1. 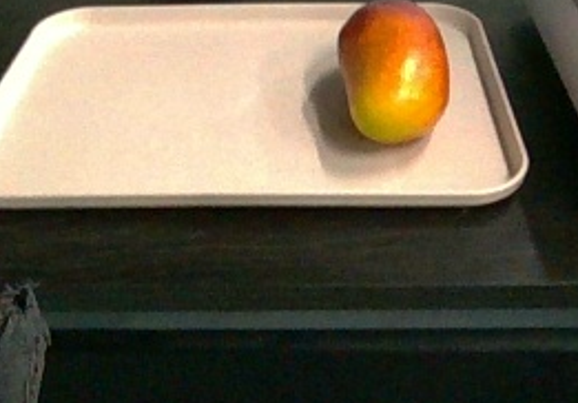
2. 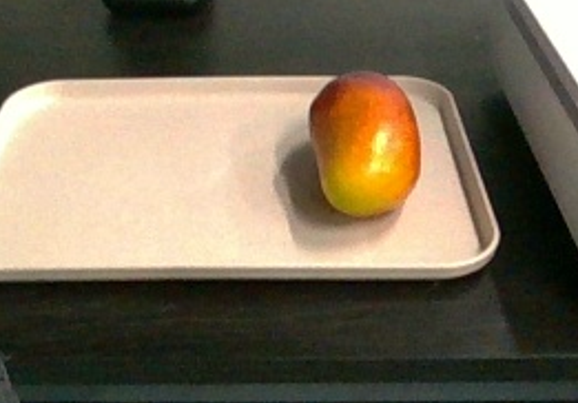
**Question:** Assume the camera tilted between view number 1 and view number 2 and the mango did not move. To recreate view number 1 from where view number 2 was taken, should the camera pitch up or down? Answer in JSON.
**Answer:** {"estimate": "down"}

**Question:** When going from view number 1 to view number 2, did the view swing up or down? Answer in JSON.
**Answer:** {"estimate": "up"}

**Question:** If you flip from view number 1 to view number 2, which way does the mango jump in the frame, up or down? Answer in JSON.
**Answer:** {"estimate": "down"}

